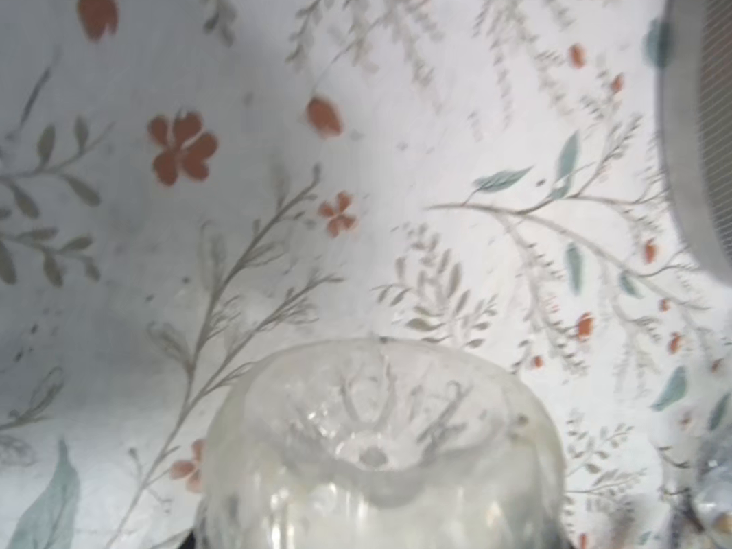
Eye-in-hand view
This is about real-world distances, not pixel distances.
Please give distance of pixel (301, 263) from pixel (17, 98). Answer: 73 mm
what's the real distance pixel (503, 138) to pixel (414, 195) Answer: About 43 mm.
Which of these is closer to the viewer: pixel (414, 195) or pixel (44, 290)? Answer: I'd say pixel (44, 290).
What's the camera-distance offset of pixel (503, 138) beyond pixel (17, 98)? Answer: 66 mm.
Which is closer to where the photo was taken from, pixel (52, 287) or pixel (301, 263)? Answer: Looks like pixel (52, 287).
